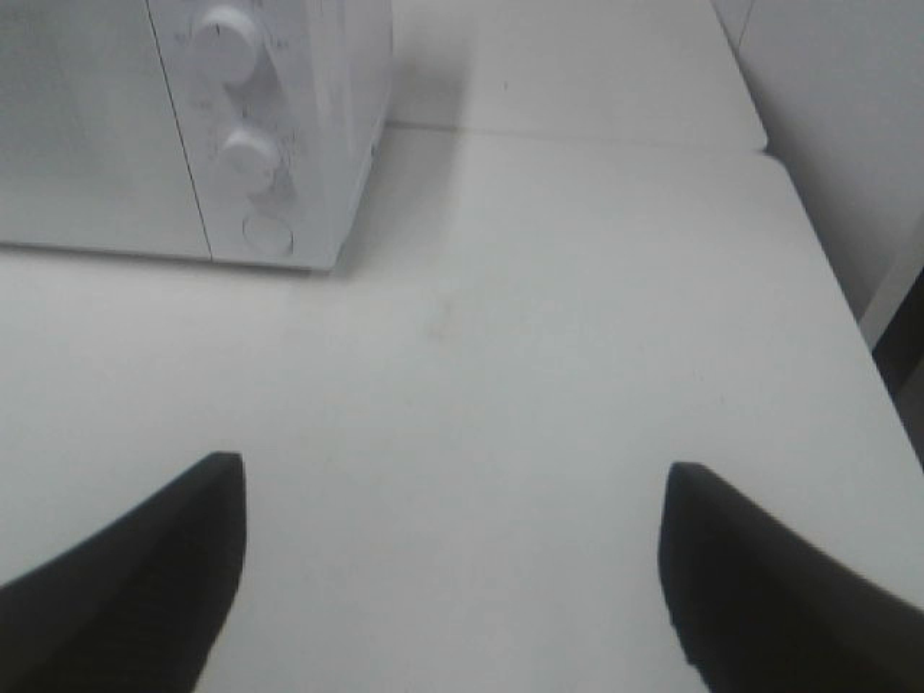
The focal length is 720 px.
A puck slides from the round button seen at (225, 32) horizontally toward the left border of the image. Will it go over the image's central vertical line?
No
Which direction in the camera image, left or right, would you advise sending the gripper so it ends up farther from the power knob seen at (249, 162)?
Right
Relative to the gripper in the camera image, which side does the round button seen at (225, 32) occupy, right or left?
Left
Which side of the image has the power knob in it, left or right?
Left
